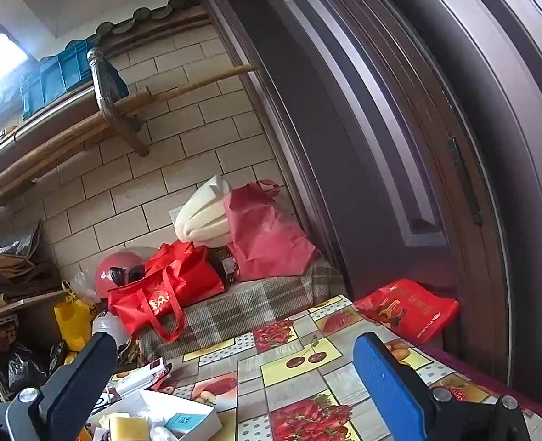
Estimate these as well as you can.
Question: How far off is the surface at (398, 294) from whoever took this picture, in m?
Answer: 0.809 m

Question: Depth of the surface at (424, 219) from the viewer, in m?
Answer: 0.702 m

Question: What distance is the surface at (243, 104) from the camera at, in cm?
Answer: 133.1 cm

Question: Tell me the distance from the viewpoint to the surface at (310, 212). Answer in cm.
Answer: 104.0 cm

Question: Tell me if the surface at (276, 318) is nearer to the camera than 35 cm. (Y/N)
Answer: N

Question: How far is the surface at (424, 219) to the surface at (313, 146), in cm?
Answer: 44.1 cm

